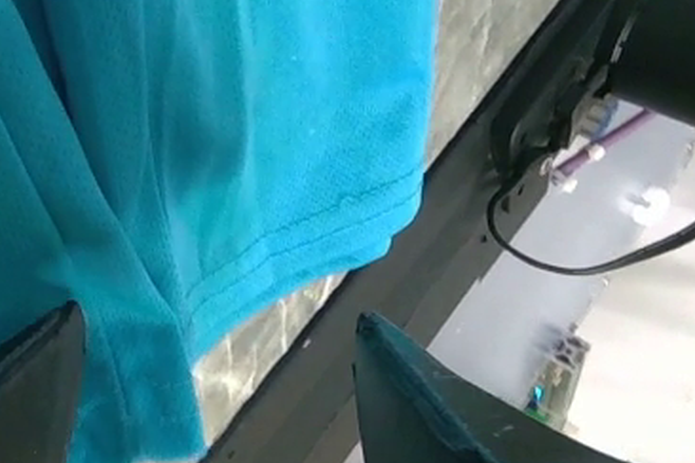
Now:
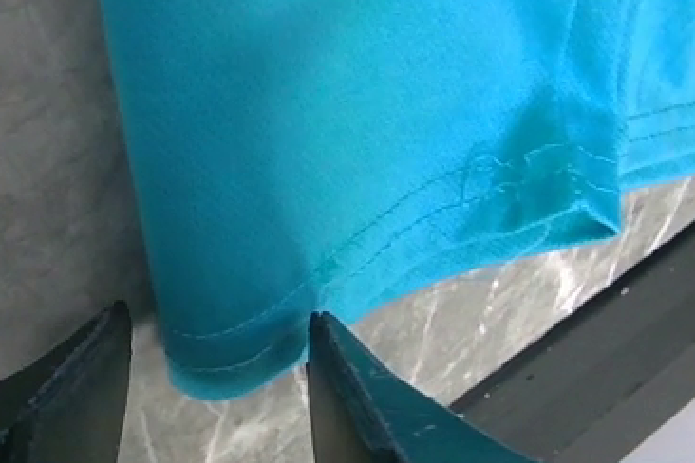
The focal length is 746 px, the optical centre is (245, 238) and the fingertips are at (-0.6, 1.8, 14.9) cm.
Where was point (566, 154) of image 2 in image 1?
[119, 405]
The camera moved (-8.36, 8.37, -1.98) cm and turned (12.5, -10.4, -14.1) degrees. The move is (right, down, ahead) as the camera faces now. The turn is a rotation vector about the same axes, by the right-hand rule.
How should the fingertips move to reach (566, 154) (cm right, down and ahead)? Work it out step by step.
In image 1: (119, 405)
Lens distortion: small
Without the rotation = (119, 405) rotated by (-12.5, 10.4, 14.1) degrees = (191, 559)
Disparity in y = 559 − 154 = 405 px
Pixels from centre = 559 − 238 = 321 px
Depth = (focal length × move down − pixels from centre × move ahead) ÷ disparity = (746 × 8.37 − 321 × (-1.98)) ÷ 405 = (6244.02 − (-635.58)) ÷ 405 = 6879.6 ÷ 405 = 17.0 cm
Right of the camera = (x − centre x) × depth ÷ focal length = (566 − 245) × 17.0 ÷ 746 = 7.3 cm
Down from the camera = (y − centre y) × depth ÷ focal length = (154 − 238) × 17.0 ÷ 746 = -1.9 cm
From the fingertips = (right, down, depth) − fingertips = (7.3, -1.9, 17.0) − (-0.6, 1.8, 14.9) = (7.9, -3.7, 2.1) cm
Between the fingers? no
